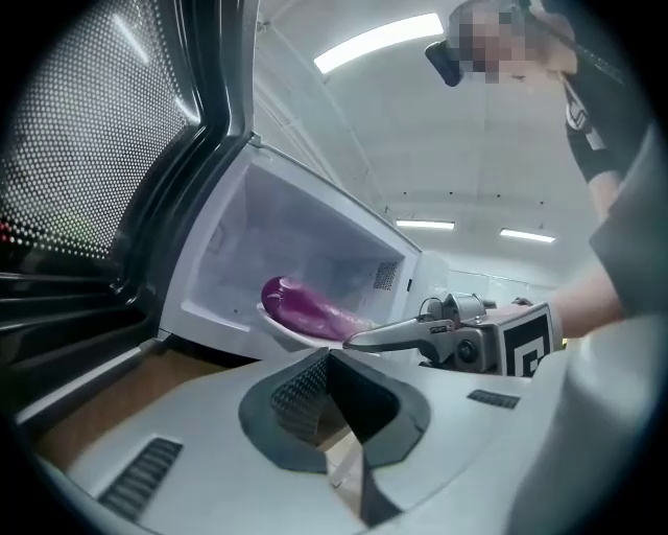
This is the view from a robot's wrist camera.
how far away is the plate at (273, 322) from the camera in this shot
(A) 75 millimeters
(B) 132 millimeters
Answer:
(B) 132 millimeters
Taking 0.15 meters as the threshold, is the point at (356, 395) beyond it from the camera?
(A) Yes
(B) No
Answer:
(B) No
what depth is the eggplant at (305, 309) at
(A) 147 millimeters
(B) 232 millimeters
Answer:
(A) 147 millimeters
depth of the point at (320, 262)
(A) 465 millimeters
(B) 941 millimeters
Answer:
(A) 465 millimeters
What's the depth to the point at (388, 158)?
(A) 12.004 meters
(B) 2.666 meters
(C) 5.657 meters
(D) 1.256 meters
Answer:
(B) 2.666 meters
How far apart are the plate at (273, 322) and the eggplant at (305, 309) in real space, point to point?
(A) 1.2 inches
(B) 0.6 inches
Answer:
(A) 1.2 inches
